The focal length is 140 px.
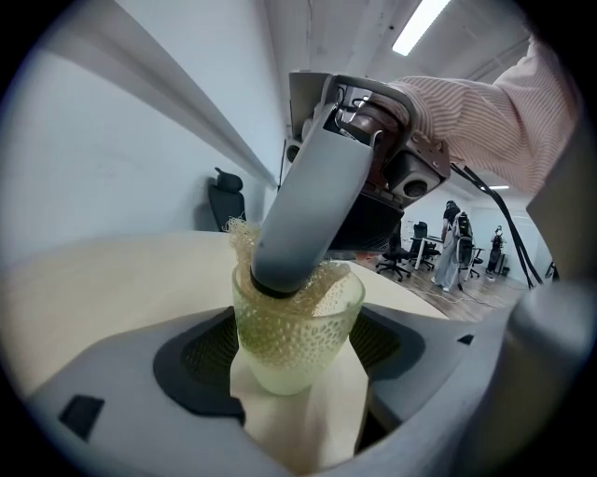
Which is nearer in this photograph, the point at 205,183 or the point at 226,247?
the point at 226,247

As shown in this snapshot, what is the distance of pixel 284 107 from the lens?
2302 millimetres

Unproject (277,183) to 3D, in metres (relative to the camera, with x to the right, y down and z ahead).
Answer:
(-0.402, -1.222, 3.045)

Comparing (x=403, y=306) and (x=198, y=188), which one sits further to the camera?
(x=198, y=188)

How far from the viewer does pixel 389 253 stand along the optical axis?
6.672ft

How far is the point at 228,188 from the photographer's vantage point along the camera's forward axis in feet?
3.39

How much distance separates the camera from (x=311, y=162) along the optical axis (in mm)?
61

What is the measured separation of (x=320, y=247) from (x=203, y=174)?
46.14 inches

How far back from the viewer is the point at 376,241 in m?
0.11

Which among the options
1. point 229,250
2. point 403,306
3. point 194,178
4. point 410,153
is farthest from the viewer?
point 194,178

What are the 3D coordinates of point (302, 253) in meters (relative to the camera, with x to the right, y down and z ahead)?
(0.003, 0.008, 0.065)

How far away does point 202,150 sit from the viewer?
2.640 feet

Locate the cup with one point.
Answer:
[298,326]

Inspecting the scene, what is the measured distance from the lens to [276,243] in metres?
0.06

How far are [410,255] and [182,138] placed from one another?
315.3cm

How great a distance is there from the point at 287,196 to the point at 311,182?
1.2 cm

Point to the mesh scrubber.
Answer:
(240,235)

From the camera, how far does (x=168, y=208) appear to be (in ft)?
2.07

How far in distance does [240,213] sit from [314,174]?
1.29 meters
